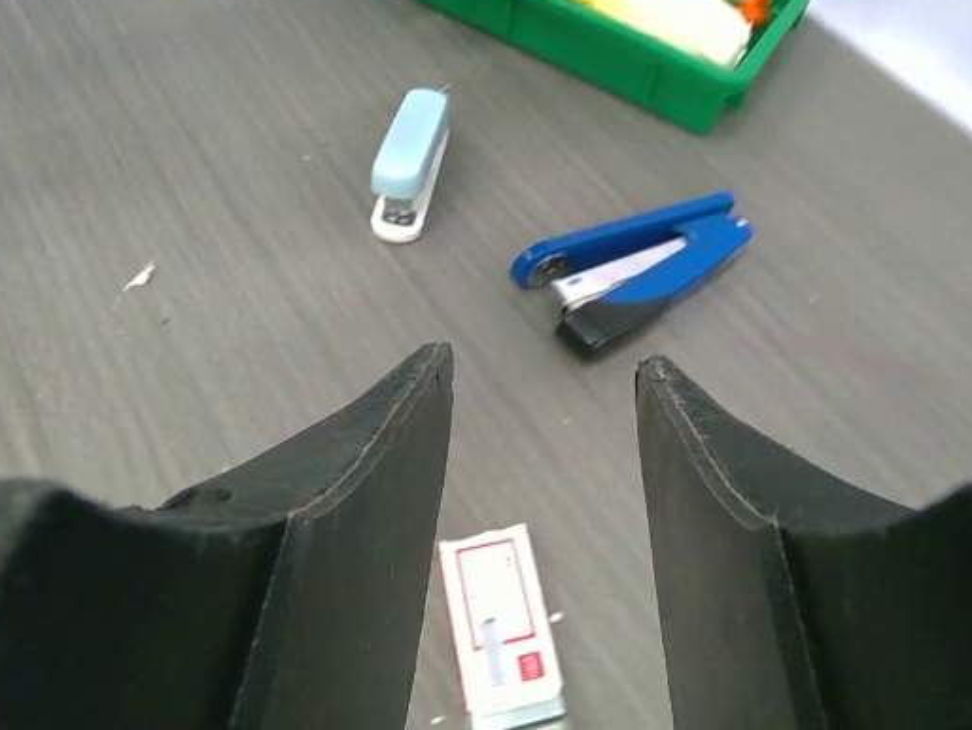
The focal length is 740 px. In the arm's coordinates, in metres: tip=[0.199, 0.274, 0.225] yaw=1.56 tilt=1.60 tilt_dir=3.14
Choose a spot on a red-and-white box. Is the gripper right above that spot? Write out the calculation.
Red-and-white box: pixel (511, 681)
Where the gripper would land: (481, 643)
Offset right in the picture ≈ 0.013 m
Offset up in the picture ≈ -0.014 m
Picture right, in the arm's axes = (cos(yaw), sin(yaw)) = (cos(1.56), sin(1.56)) = (0.011, 1.000)
Picture up, in the arm's axes = (-sin(yaw), cos(yaw)) = (-1.000, 0.011)
Move = offset right × picture right + offset up × picture up = 0.013 × (0.011, 1.000) + (-0.014) × (-1.000, 0.011) = (0.014, 0.013) m
Target = tip + move = (0.199, 0.274) + (0.014, 0.013) = (0.213, 0.287) m
Length of the move = √(0.014² + 0.013²) = 0.019 m
Lined up (within 0.02 m)? 0.019 < 0.02, so yes
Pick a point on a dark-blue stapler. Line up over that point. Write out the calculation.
Dark-blue stapler: pixel (621, 271)
Where the gripper would land: (481, 643)
Offset right in the picture ≈ 0.064 m
Offset up in the picture ≈ 0.194 m
Picture right, in the arm's axes = (cos(yaw), sin(yaw)) = (cos(1.56), sin(1.56)) = (0.011, 1.000)
Picture up, in the arm's axes = (-sin(yaw), cos(yaw)) = (-1.000, 0.011)
Move = offset right × picture right + offset up × picture up = 0.064 × (0.011, 1.000) + 0.194 × (-1.000, 0.011) = (-0.193, 0.066) m
Target = tip + move = (0.199, 0.274) + (-0.193, 0.066) = (0.006, 0.340) m
Length of the move = √((-0.193)² + 0.066²) = 0.204 m
Lined up already (within 0.02 m)? 0.204 ≥ 0.02, so no
